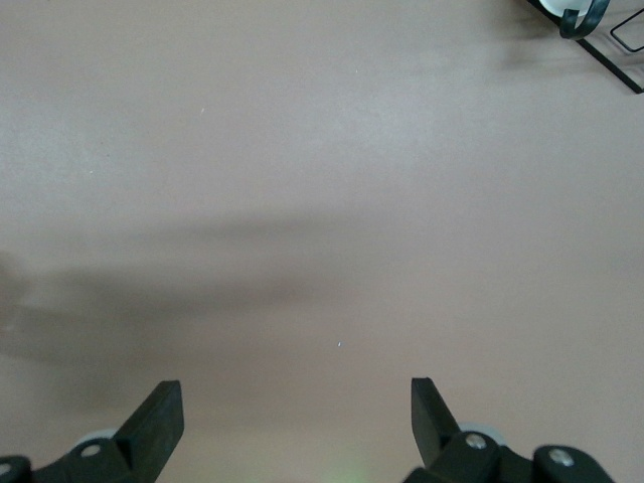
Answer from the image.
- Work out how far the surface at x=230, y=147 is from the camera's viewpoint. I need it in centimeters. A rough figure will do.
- It's 54cm away.
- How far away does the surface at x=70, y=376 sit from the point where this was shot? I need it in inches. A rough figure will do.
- 24in or so.
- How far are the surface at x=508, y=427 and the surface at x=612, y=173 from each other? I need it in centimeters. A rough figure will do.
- Roughly 42cm.
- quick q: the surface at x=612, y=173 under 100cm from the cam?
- Yep.
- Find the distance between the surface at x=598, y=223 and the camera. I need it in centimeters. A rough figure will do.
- Approximately 56cm.
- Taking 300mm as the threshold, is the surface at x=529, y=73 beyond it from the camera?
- Yep.
